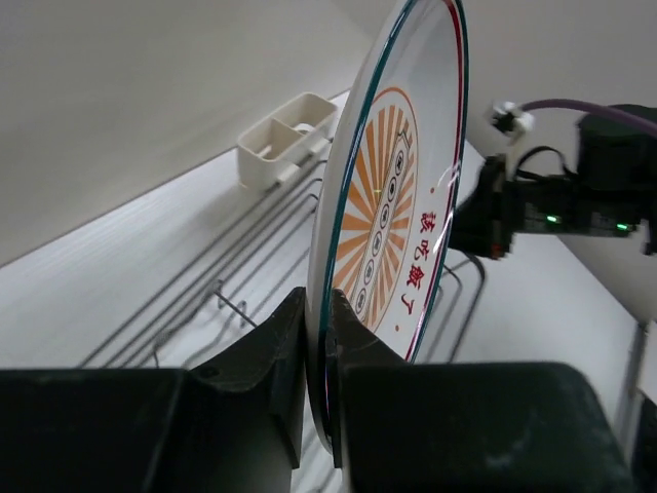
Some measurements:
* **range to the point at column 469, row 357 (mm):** 567
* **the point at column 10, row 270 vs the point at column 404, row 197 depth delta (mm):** 174
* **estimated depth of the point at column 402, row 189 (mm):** 190
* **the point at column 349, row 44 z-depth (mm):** 551
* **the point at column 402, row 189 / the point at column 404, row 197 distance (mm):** 6
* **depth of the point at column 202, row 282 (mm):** 440
